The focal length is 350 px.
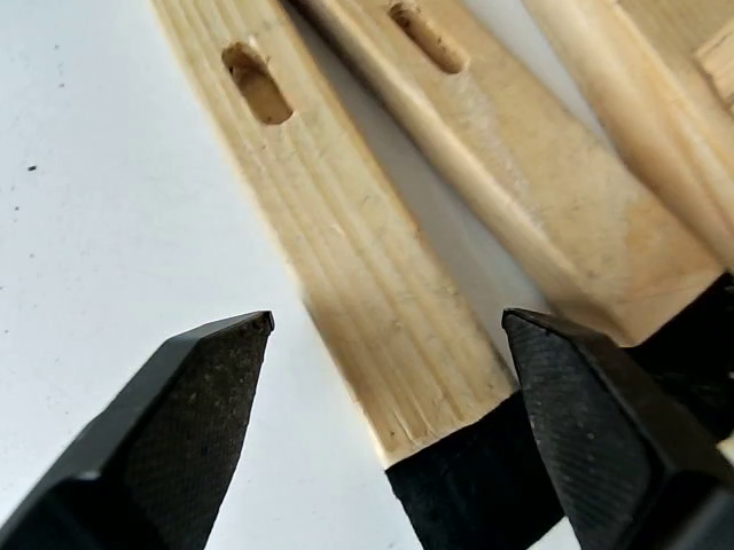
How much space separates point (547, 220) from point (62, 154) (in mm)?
164

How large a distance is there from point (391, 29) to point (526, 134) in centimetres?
5.6

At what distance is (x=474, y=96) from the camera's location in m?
0.11

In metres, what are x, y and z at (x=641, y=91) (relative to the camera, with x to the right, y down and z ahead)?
(0.082, -0.065, 0.108)

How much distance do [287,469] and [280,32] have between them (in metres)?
0.14

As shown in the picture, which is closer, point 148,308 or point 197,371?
point 197,371

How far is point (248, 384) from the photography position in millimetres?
85

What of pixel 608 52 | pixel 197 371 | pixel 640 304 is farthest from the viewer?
pixel 608 52

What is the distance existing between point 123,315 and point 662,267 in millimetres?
160

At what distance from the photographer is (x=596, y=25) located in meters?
0.11

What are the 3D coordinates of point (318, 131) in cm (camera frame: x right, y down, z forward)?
(-1.8, -5.2, 10.8)

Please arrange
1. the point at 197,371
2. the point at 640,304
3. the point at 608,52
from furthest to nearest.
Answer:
the point at 608,52
the point at 640,304
the point at 197,371

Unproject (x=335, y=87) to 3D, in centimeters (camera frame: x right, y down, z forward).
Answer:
(-1.6, -8.0, 13.3)

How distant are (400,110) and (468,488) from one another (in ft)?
0.39

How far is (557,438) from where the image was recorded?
0.07 metres

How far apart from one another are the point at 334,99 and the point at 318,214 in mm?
38

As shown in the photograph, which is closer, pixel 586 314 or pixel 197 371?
pixel 197 371

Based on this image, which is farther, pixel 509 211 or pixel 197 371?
pixel 509 211

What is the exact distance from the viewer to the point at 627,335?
9.0 centimetres

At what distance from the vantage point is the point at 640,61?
0.11m

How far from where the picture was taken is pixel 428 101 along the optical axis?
10.6 centimetres

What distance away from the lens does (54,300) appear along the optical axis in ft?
0.38

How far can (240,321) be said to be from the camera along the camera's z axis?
0.272 feet
